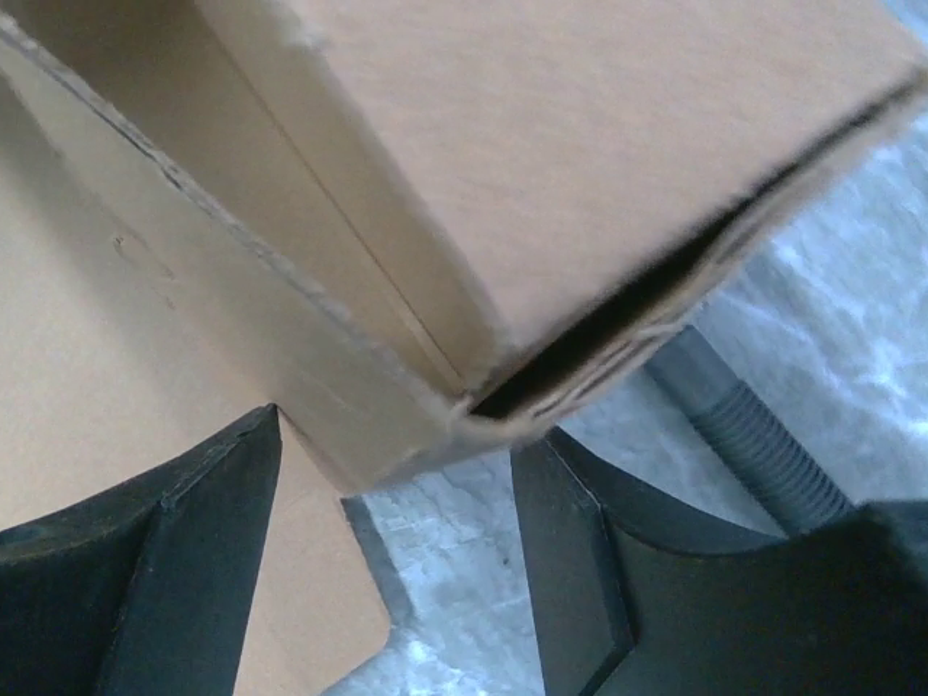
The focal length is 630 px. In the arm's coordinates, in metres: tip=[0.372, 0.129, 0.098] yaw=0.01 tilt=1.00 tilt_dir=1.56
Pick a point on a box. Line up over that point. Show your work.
Box: pixel (9, 380)
Spot straight below the gripper: (399, 425)
Gap right in the image ~ -0.148 m
Gap up in the image ~ 0.017 m
Image right, in the arm's axes = (cos(yaw), sin(yaw)) = (cos(0.01), sin(0.01)) = (1.000, 0.010)
Image up, in the arm's axes = (-sin(yaw), cos(yaw)) = (-0.010, 1.000)
Move = gap right * image right + gap up * image up = -0.148 * (1.000, 0.010) + 0.017 * (-0.010, 1.000) = (-0.148, 0.016) m
Goal = tip + move = (0.372, 0.129) + (-0.148, 0.016) = (0.224, 0.145) m
Length of the move = sqrt((-0.148)**2 + 0.016**2) = 0.149 m
Lined up to begin with (within 0.02 m)? 0.149 >= 0.02, so no
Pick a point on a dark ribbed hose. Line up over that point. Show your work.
Dark ribbed hose: pixel (744, 434)
Spot straight below the gripper: (399, 425)
Gap right in the image ~ 0.121 m
Gap up in the image ~ -0.003 m
Image right, in the arm's axes = (cos(yaw), sin(yaw)) = (cos(0.01), sin(0.01)) = (1.000, 0.010)
Image up, in the arm's axes = (-sin(yaw), cos(yaw)) = (-0.010, 1.000)
Move = gap right * image right + gap up * image up = 0.121 * (1.000, 0.010) + (-0.003) * (-0.010, 1.000) = (0.121, -0.002) m
Goal = tip + move = (0.372, 0.129) + (0.121, -0.002) = (0.493, 0.127) m
Length of the move = sqrt(0.121**2 + (-0.002)**2) = 0.121 m
Lined up to begin with (within 0.02 m)? 0.121 >= 0.02, so no
